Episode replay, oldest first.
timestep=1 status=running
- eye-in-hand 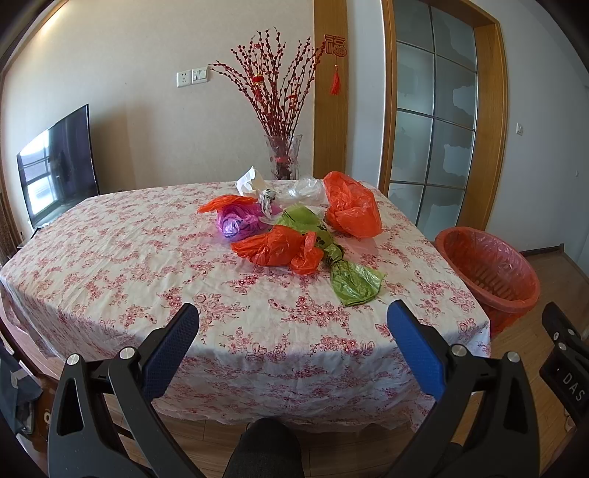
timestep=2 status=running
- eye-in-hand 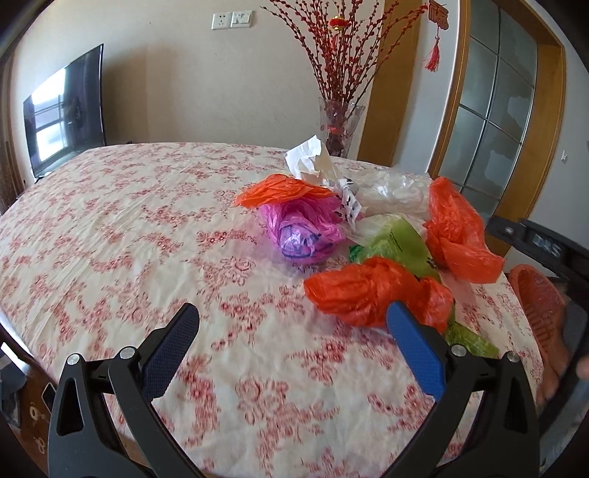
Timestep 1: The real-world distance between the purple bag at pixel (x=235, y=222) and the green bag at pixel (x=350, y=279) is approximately nineteen centimetres.
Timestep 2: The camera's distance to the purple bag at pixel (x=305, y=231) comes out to twenty-one centimetres.
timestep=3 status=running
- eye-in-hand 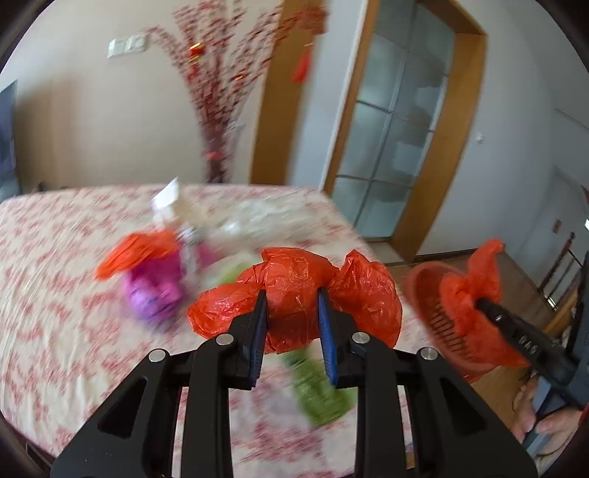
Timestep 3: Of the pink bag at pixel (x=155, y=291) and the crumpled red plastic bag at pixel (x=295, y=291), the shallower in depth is the crumpled red plastic bag.
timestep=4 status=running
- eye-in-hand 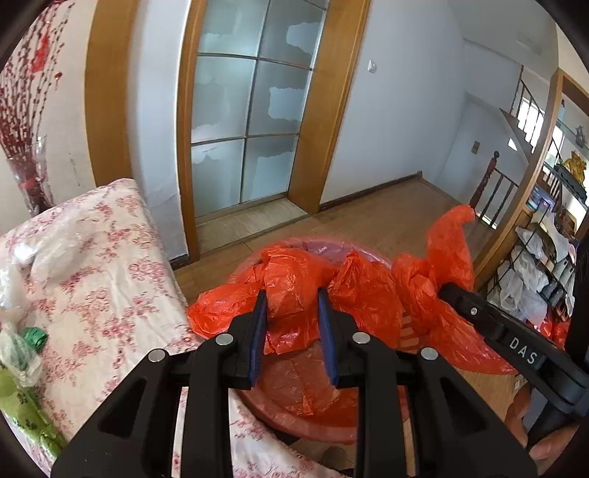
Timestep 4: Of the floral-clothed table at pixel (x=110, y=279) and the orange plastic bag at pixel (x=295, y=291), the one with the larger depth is the floral-clothed table.
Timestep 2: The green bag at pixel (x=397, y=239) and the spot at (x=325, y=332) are eleven centimetres apart.
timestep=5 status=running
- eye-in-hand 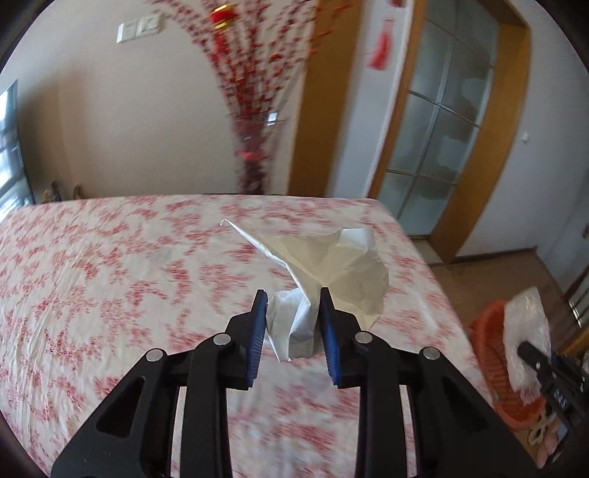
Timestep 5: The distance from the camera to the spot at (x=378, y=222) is forty-three centimetres.
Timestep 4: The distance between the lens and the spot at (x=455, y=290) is thirteen centimetres.
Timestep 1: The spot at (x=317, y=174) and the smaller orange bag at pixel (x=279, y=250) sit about eighty-eight centimetres from each other.
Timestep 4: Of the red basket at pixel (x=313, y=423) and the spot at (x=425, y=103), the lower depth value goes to the red basket at pixel (x=313, y=423).
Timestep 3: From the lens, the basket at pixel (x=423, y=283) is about forty-five centimetres away.
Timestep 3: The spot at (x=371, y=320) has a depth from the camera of eleven centimetres.
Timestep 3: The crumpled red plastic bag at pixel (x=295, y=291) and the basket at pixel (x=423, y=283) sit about forty-six centimetres from each other.
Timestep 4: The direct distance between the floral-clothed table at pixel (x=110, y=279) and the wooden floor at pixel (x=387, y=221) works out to two hundred five centimetres.
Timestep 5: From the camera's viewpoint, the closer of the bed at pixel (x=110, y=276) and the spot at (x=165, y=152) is the bed at pixel (x=110, y=276).
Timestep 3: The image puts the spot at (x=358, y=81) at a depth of seventy-nine centimetres.
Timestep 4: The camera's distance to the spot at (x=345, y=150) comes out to one hundred fifty-eight centimetres.
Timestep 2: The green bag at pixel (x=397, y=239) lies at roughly twenty-one centimetres from the camera.
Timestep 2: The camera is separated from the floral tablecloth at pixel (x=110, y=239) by twenty-two centimetres.
